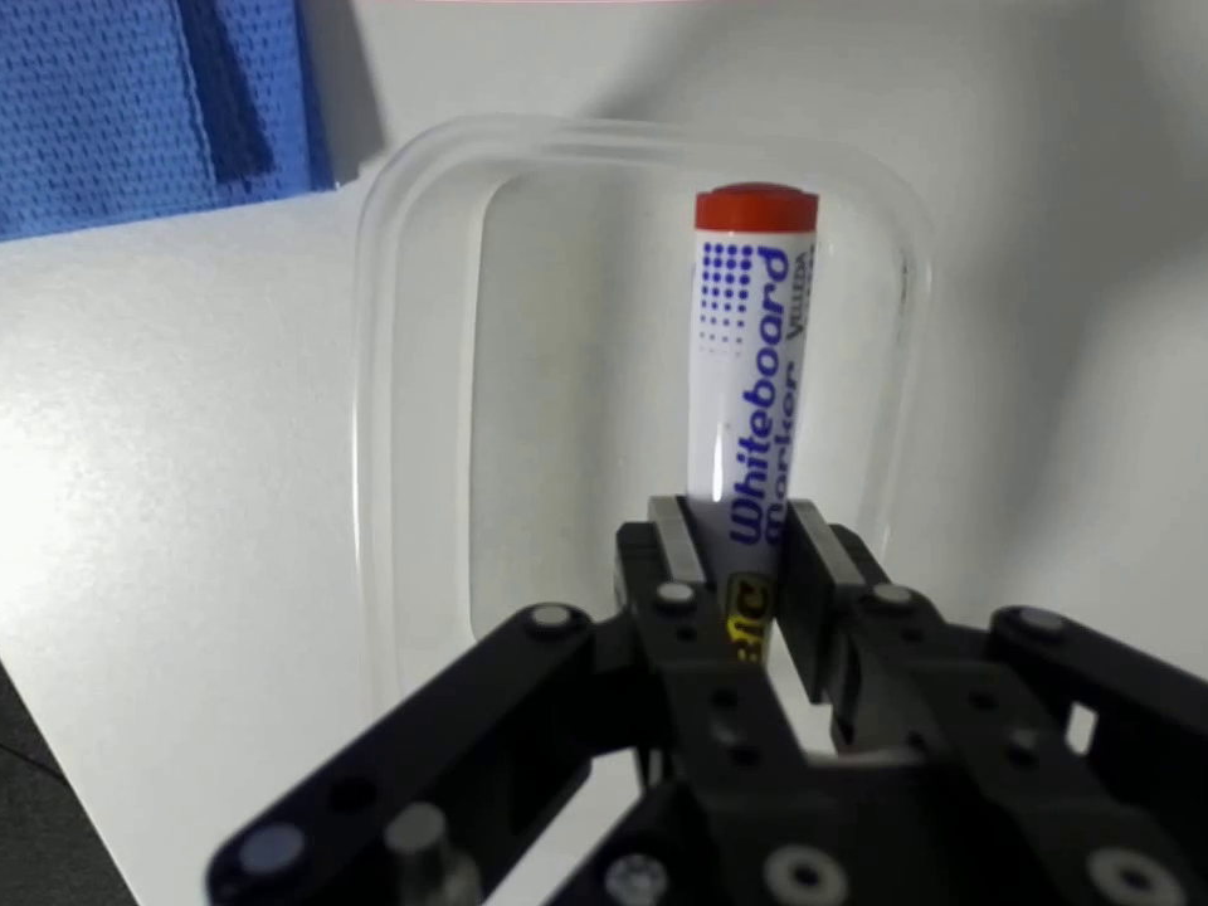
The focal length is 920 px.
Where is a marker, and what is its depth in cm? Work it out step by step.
Pixel: (753, 215)
Edge pixels: (689, 419), (794, 425)
Span in pixels = √((794 − 689)² + (425 − 419)²) = 105 px
Actual span ≈ 1.7 cm
Depth = focal length × actual span / span in pixels = 920 × 1.7 / 105 = 14.9 cm
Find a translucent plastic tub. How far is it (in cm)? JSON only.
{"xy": [529, 212], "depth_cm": 22.9}
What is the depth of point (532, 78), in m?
0.216
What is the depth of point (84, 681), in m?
0.293
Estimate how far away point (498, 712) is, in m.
0.102
